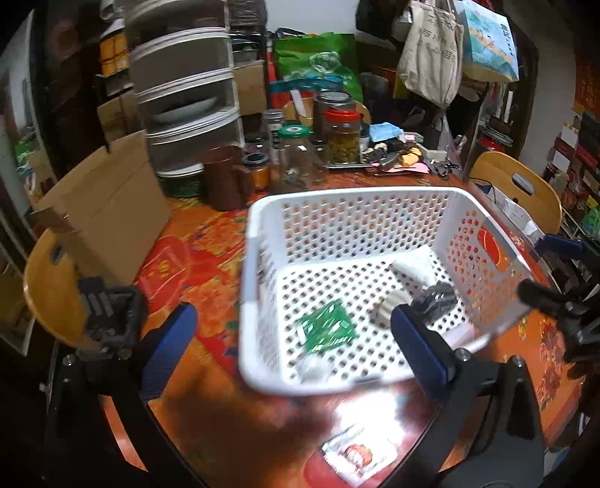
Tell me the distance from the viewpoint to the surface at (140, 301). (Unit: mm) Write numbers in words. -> two hundred seventy-nine millimetres
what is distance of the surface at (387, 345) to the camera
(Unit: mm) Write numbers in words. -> two hundred thirty-six millimetres
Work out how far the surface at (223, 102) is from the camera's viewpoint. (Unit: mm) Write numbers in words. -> four hundred forty-four millimetres
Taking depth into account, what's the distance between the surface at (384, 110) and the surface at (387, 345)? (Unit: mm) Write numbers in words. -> one thousand one hundred seven millimetres
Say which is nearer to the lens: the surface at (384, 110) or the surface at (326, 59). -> the surface at (326, 59)
